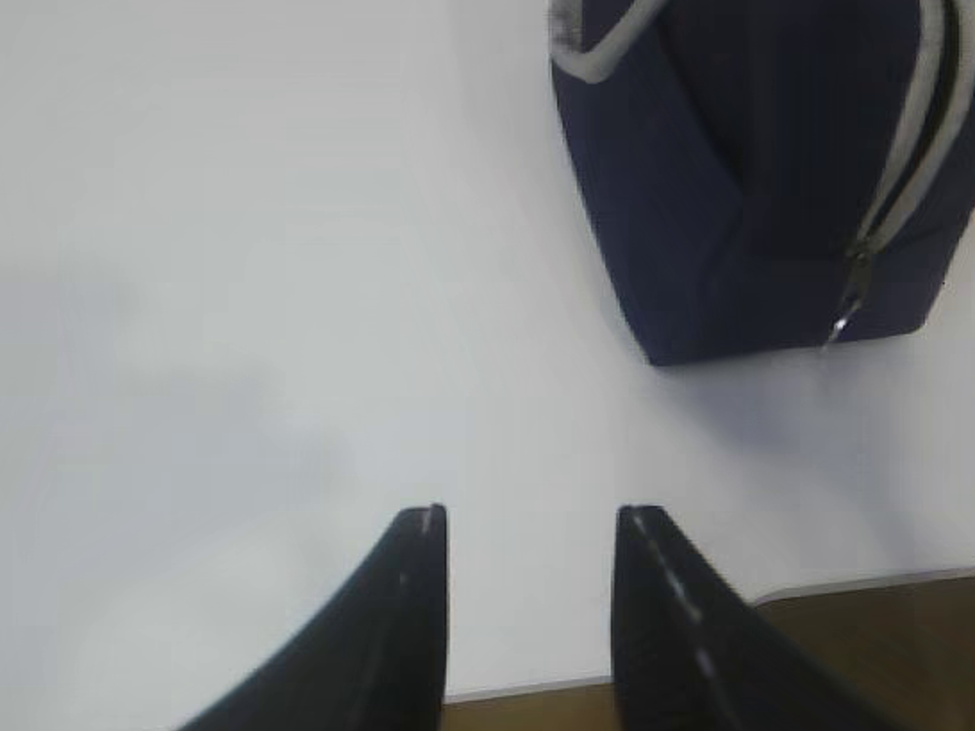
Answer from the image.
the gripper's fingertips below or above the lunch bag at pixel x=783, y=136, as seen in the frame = Below
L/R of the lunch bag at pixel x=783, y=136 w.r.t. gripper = Right
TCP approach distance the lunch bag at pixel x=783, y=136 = 8.0 inches
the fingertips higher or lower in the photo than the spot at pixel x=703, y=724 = Higher
